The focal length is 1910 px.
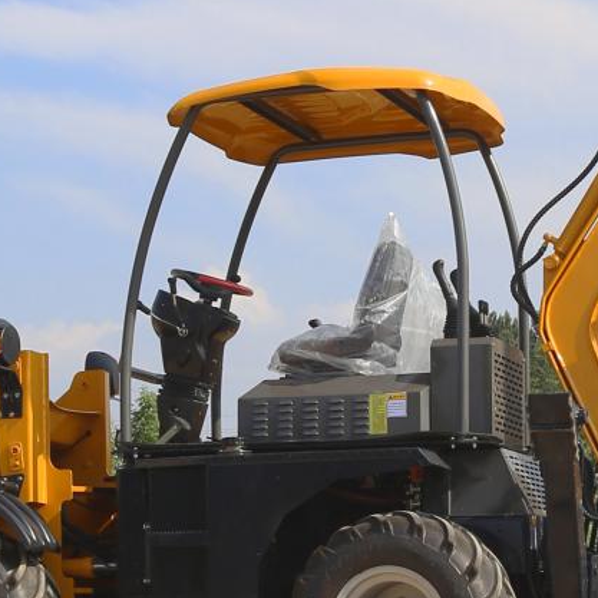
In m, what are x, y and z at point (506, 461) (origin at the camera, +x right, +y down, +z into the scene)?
(1.01, 0.79, 9.42)

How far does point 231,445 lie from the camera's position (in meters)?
9.53

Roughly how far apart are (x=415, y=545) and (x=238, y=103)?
8.42ft

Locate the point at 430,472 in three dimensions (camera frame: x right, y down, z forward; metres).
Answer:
(0.64, 0.85, 9.40)

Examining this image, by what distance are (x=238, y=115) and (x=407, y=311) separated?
157 centimetres

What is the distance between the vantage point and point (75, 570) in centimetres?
1018

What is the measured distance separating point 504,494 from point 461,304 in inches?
37.7

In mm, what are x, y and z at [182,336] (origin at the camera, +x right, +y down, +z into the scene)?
(-632, 203, 10401)

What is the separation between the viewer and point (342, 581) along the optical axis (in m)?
9.06

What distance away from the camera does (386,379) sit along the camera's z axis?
9376mm

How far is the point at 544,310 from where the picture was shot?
37.6 feet

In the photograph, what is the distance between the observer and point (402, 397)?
9.26 m

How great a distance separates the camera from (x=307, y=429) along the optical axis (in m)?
9.45

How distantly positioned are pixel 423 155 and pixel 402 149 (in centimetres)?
12

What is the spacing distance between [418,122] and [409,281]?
3.68 feet

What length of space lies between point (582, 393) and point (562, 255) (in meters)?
0.83

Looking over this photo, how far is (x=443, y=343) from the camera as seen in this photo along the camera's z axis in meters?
9.33

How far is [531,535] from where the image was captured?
30.8ft
